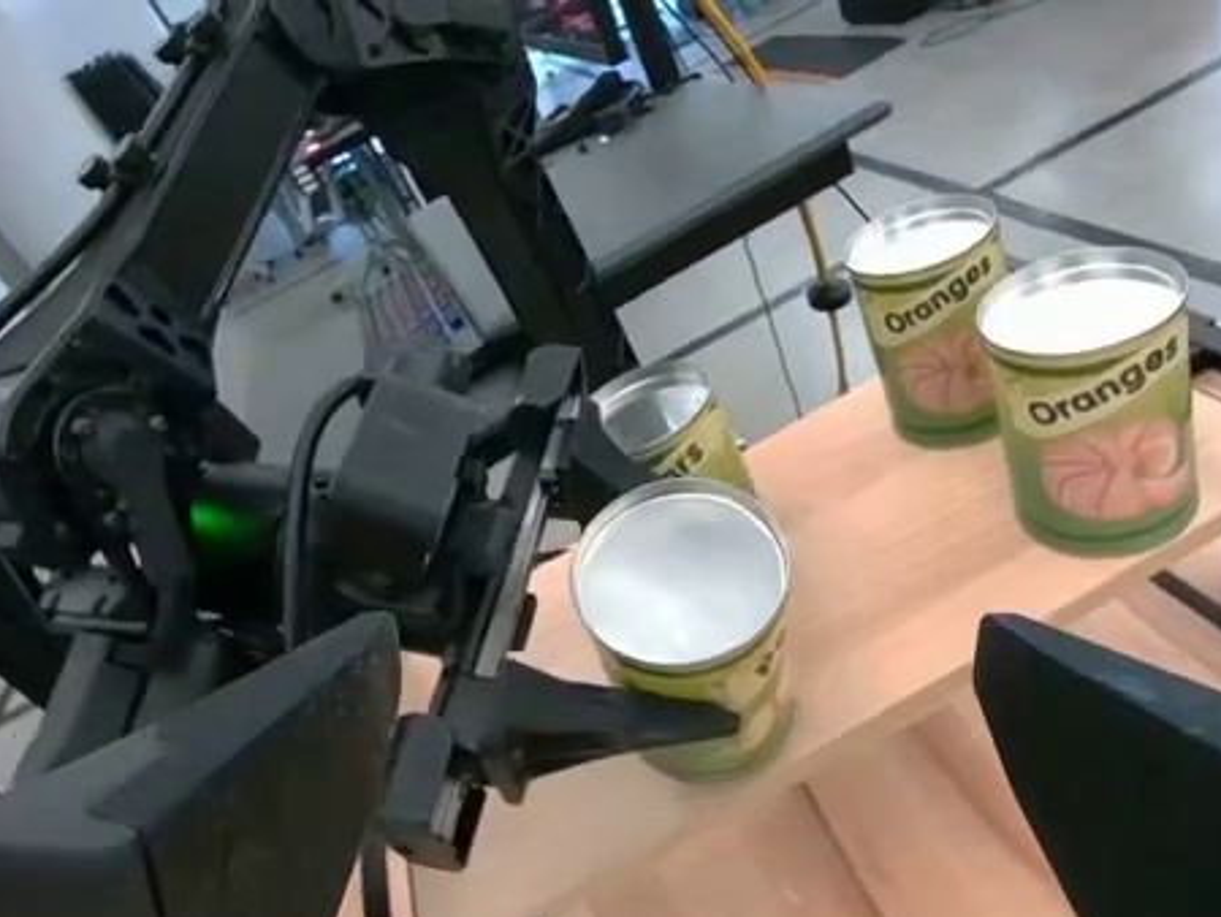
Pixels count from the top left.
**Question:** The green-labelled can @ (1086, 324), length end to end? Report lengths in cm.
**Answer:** 11.4 cm

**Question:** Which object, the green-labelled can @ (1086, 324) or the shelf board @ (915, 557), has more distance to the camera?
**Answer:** the shelf board

